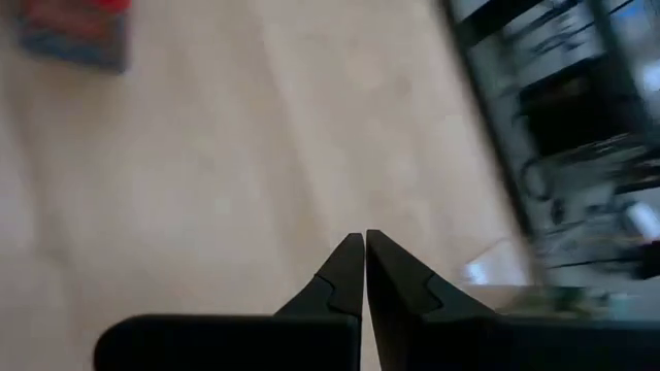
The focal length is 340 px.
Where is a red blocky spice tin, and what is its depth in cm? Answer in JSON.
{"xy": [74, 30], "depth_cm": 20.4}
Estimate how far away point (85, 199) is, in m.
0.220
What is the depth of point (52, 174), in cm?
21.4
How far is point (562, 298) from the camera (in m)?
0.369
